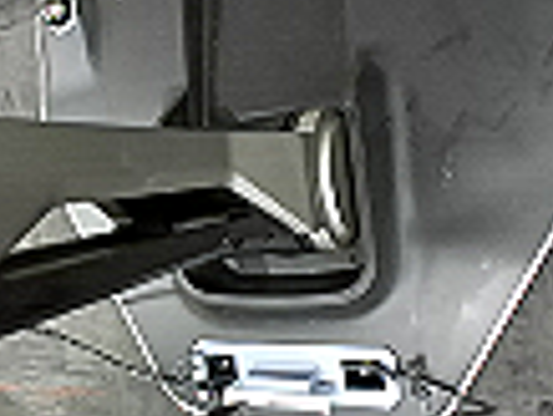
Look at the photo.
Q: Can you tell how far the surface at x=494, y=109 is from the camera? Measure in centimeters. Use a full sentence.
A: The surface at x=494, y=109 sits 35.5 centimeters from the camera.
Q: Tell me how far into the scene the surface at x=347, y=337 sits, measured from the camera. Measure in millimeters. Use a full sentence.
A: The surface at x=347, y=337 sits 420 millimeters from the camera.
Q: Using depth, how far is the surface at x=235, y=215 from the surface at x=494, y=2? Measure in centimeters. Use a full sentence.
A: Taking depth into account, the surface at x=235, y=215 and the surface at x=494, y=2 are 27.7 centimeters apart.
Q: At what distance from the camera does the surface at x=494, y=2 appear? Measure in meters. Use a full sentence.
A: Relative to the camera, the surface at x=494, y=2 sits at a depth of 0.354 meters.
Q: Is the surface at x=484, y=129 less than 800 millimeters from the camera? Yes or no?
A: Yes
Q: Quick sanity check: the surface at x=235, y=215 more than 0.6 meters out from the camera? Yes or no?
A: No
